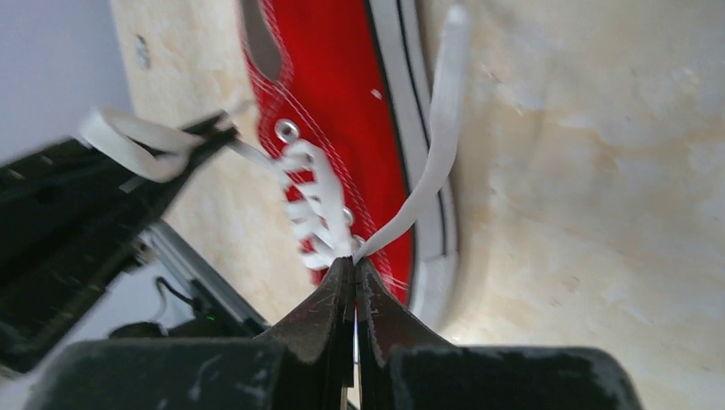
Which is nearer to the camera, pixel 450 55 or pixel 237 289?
pixel 450 55

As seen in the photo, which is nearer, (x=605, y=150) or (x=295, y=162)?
(x=605, y=150)

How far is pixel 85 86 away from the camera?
1.913ft

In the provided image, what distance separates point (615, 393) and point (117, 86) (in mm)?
739

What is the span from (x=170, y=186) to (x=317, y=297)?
0.358 feet

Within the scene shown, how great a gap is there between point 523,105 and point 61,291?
7.62 inches

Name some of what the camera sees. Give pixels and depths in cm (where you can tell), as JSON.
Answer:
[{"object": "lace strand", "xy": [437, 128]}, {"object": "shoe", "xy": [334, 67], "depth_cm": 15.8}]

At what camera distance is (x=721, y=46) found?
10.9cm

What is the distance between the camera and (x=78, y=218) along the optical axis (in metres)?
0.15

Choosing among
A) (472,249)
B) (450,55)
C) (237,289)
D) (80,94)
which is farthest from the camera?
(80,94)

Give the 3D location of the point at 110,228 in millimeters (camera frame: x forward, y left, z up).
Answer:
(160, 105, -10)

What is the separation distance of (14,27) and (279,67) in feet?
1.90

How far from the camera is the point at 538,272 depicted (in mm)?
169

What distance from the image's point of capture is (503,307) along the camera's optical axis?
0.19 metres

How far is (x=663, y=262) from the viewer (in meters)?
0.13

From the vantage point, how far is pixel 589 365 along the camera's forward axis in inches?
1.26

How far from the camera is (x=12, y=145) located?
55.0 cm

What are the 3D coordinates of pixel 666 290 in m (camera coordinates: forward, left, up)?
(0.134, -0.108, -0.030)
